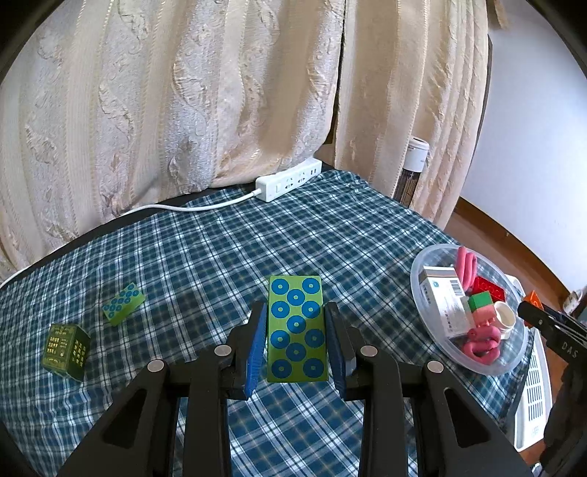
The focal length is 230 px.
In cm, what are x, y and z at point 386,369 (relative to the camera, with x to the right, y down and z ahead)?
(3.1, 4.1, 6.5)

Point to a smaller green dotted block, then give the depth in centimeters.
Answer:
(122, 303), 21.5 centimeters

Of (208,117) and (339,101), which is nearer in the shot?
(208,117)

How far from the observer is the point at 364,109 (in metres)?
0.51

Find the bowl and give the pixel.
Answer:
(418, 278)

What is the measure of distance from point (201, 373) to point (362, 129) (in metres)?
0.65

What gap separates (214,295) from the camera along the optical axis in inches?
10.17

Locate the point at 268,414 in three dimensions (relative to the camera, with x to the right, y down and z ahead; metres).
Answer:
(-0.023, 0.148, 0.161)

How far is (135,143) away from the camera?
0.30 metres

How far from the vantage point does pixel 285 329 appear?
0.363 ft

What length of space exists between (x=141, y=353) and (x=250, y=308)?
140 mm

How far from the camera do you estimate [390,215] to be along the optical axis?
1.370 feet

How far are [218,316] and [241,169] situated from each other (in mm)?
307

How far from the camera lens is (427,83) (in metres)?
0.58

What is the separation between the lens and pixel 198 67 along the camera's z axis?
230 mm

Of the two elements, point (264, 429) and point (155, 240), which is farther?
point (155, 240)

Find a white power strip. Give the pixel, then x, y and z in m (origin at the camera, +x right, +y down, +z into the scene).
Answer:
(289, 180), at (-0.009, -0.138, 0.447)

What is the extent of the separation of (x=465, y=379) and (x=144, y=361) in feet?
1.18

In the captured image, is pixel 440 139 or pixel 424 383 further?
pixel 440 139

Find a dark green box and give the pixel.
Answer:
(66, 347)

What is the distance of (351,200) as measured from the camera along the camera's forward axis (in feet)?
1.49
